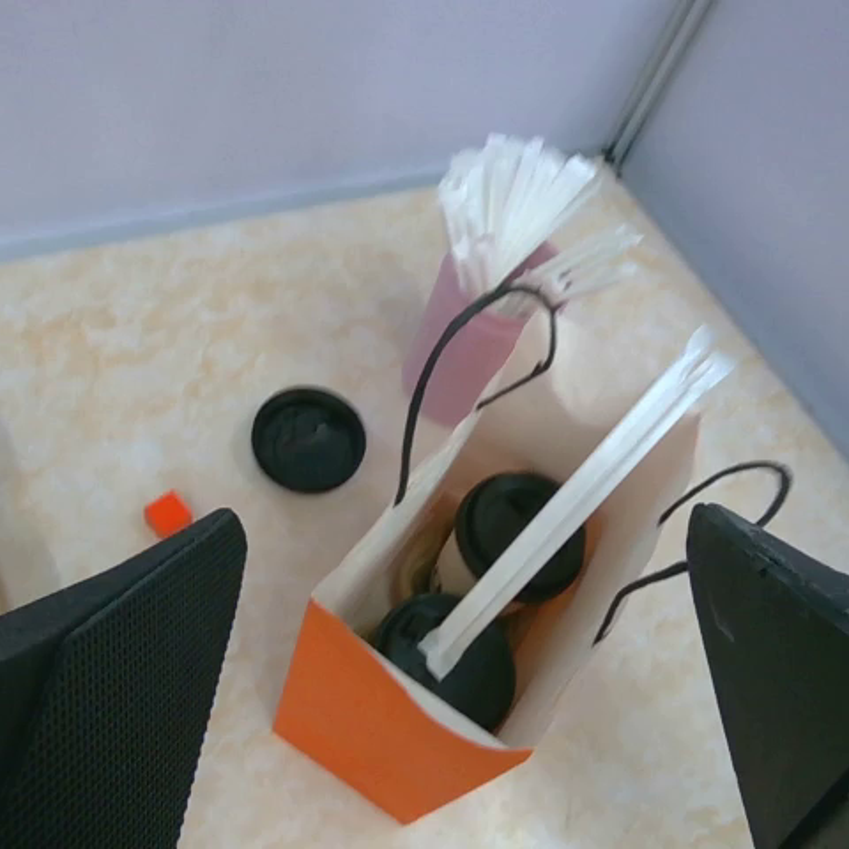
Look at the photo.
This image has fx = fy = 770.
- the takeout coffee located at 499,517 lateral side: right
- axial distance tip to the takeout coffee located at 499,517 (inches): 7.6
